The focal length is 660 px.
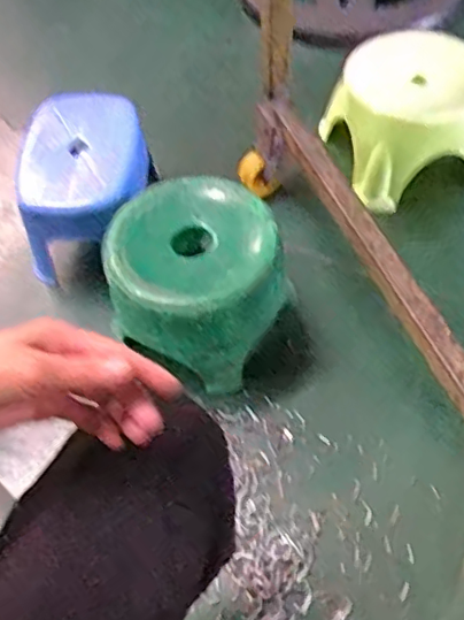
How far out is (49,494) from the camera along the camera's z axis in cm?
47.5

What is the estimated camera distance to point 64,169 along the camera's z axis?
3.173 feet

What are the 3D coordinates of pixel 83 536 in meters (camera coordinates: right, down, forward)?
(-0.105, 0.160, 0.464)

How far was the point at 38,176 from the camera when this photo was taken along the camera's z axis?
96.1 cm

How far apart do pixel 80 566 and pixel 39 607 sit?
38 mm

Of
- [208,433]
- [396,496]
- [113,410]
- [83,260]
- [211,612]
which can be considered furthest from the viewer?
[83,260]

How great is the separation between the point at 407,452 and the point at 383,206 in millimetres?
410

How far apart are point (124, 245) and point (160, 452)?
380 millimetres

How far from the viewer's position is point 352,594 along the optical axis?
27.13 inches

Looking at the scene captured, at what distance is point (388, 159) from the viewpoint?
977mm

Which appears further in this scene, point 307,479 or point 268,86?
point 268,86

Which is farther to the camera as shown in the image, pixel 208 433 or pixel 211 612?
pixel 211 612

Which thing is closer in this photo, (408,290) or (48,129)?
(408,290)

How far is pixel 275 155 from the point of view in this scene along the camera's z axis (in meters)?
1.01

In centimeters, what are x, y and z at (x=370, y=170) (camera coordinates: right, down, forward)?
(20.9, -20.9, 100.1)

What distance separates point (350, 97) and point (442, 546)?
2.218 ft

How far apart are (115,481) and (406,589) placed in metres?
0.39

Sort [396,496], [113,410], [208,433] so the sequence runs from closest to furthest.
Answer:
[113,410] → [208,433] → [396,496]

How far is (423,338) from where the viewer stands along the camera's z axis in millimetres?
702

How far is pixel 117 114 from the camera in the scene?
972 mm

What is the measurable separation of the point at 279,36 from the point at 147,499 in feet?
2.16

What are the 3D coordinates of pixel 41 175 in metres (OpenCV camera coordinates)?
(-0.273, -0.192, 0.961)

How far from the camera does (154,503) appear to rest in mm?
473
